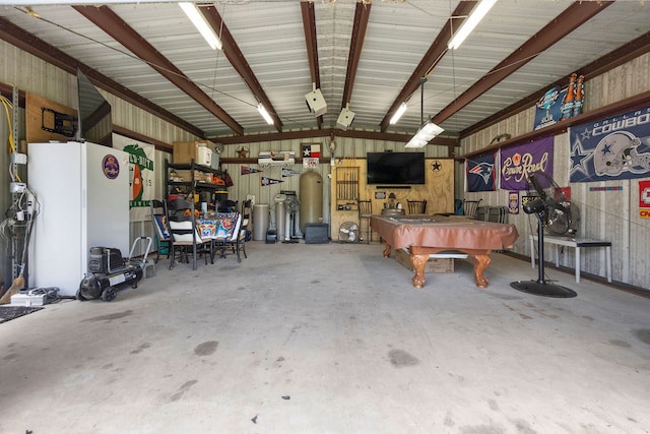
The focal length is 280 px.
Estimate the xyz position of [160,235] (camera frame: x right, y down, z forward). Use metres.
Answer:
(-2.98, 0.33, 5.08)

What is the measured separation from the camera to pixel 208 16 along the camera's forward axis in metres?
3.67

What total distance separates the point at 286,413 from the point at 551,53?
587 centimetres

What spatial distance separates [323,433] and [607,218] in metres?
5.25

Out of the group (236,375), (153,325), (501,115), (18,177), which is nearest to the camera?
(236,375)

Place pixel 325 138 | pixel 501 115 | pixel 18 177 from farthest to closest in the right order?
1. pixel 325 138
2. pixel 501 115
3. pixel 18 177

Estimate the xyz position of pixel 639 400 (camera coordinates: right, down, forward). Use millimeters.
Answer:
(1794, 1049, 1596)

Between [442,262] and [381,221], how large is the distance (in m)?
1.29

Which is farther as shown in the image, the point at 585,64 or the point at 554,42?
the point at 585,64

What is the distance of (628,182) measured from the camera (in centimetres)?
390

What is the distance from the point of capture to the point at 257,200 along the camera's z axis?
947 centimetres

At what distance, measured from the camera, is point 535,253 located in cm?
561

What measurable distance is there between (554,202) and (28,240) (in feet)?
22.4

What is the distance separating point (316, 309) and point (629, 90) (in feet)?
17.2

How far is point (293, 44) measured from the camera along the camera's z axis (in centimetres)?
466

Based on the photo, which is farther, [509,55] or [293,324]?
[509,55]

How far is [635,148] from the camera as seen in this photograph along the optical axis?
3.76 m

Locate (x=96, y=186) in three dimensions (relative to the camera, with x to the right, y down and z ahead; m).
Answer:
(-3.05, -0.41, 3.75)

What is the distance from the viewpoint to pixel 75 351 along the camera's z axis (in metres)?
2.14

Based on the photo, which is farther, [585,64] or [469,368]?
[585,64]

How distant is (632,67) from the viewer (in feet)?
12.8

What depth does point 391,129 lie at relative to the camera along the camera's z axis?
9055 mm

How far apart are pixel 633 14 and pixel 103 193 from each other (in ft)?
23.3
